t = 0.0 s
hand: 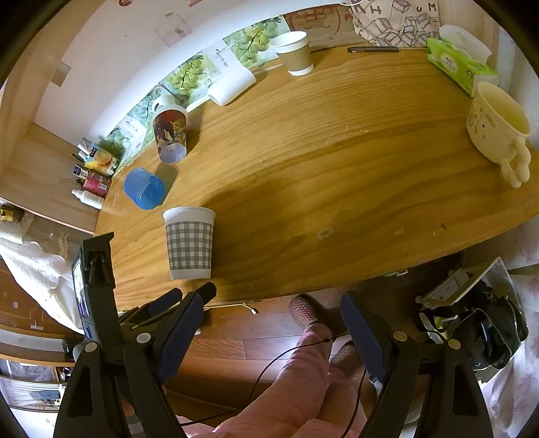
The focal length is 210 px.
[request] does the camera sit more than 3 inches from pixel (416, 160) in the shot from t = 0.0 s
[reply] yes
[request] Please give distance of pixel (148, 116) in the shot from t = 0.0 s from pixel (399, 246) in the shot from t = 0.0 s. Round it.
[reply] about 28 inches
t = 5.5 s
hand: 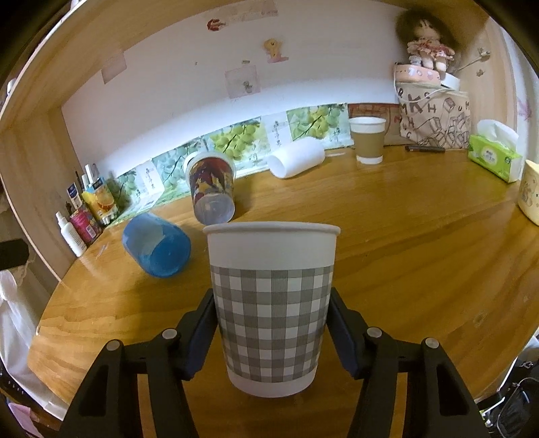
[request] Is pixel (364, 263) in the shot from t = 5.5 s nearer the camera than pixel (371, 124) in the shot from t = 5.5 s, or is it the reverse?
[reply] pixel (364, 263) in the shot from t = 5.5 s
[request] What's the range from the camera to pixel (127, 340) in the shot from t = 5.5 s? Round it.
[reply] about 6 inches
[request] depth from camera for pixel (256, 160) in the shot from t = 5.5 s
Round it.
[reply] about 20 inches
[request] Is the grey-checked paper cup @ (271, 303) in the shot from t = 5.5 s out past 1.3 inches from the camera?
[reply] yes
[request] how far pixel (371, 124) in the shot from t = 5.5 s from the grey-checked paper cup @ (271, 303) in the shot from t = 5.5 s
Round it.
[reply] about 14 inches
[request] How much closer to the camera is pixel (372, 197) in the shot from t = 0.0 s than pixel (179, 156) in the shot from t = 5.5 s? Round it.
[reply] 10 inches
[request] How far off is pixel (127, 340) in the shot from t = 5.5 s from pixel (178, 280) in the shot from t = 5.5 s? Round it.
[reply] about 4 inches
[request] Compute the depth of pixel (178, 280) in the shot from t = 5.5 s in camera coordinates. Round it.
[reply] about 9 inches
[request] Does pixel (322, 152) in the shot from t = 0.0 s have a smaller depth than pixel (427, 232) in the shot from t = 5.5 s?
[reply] no
